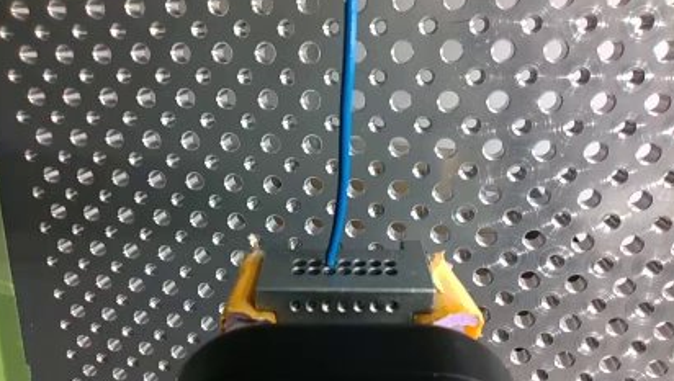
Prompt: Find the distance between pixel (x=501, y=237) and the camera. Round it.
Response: 22 centimetres.

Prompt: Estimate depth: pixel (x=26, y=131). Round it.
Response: 25 centimetres.

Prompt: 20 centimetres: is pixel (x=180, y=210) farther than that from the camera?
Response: Yes.

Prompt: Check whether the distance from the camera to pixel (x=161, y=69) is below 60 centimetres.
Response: Yes.

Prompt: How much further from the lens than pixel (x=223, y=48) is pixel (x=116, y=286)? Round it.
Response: 5 centimetres.

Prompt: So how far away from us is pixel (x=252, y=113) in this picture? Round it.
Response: 23 centimetres.

